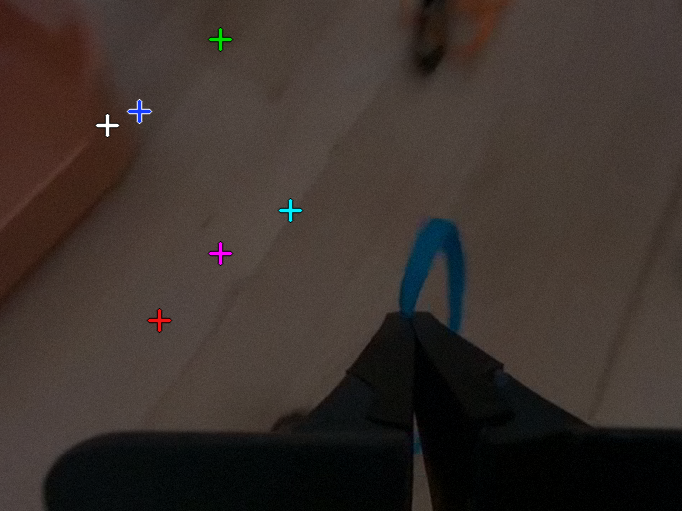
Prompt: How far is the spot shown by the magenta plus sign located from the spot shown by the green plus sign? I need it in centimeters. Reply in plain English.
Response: The distance is about 14.0 cm.

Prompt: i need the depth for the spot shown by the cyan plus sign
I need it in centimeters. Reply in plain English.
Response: Estimated at 25.9 cm.

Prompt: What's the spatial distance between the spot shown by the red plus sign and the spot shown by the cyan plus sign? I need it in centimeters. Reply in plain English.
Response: Roughly 8.9 cm in a straight line.

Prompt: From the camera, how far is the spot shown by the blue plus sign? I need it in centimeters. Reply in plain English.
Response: 27.3 cm, roughly.

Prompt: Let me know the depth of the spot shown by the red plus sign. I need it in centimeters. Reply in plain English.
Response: 23.9 cm or so.

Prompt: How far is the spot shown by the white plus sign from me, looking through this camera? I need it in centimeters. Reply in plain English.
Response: I'd estimate 21.8 cm.

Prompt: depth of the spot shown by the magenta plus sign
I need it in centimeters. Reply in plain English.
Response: I'd say 25.0 cm.

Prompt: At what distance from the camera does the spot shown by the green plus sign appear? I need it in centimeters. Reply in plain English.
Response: Roughly 29.1 cm.

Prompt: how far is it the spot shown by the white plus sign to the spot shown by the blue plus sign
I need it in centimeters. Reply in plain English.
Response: About 6.1 cm apart.

